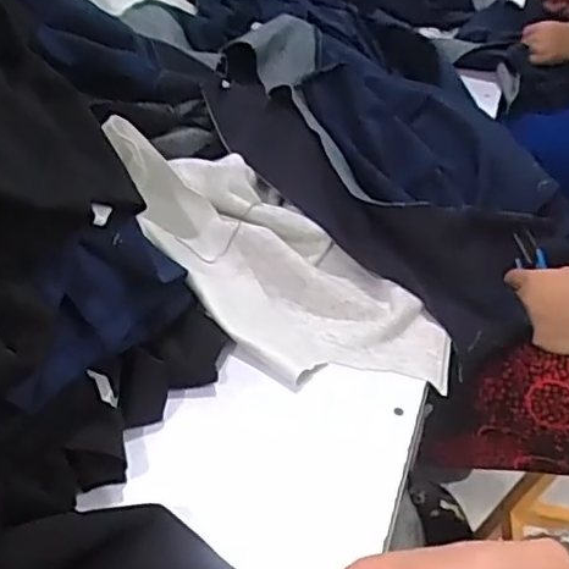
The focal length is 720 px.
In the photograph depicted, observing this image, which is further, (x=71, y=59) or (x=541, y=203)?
(x=541, y=203)

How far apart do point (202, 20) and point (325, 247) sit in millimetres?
452

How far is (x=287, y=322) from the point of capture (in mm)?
638

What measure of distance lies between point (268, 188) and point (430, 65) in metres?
0.351

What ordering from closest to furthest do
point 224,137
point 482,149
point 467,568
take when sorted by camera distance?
point 467,568 → point 224,137 → point 482,149

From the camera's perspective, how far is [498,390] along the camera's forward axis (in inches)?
28.72

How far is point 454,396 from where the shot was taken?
741mm

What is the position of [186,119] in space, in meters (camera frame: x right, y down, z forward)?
(-0.103, -0.174, 0.751)

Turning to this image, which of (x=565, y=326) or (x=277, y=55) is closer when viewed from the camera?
(x=565, y=326)

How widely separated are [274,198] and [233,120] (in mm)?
105

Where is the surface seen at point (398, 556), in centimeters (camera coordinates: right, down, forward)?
(4.7, 11.2, 30.2)

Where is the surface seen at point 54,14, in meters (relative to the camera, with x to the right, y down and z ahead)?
(-0.256, -0.300, 0.787)

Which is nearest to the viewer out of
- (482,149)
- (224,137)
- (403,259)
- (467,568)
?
(467,568)

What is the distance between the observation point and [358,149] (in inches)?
30.11

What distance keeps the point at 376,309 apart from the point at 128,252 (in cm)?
23.9

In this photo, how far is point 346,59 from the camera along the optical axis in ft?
2.931

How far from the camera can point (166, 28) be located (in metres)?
0.922

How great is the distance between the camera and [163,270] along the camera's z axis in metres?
0.568

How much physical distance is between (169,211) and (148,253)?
4.02 inches

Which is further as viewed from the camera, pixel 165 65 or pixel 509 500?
pixel 509 500

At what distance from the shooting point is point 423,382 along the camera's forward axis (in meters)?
0.600

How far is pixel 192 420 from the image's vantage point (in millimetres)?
555

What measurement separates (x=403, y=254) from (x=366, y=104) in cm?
21.8
